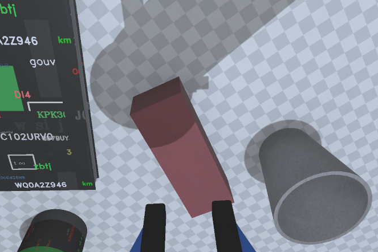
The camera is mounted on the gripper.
Work out how much the end effector should move sideways and vertically to point at the book. Give it in millimetres.
131 left and 1 up

Distance from the jaw tips to the book along the approach axis? Give it in millimetres. Leave out the unit.
126

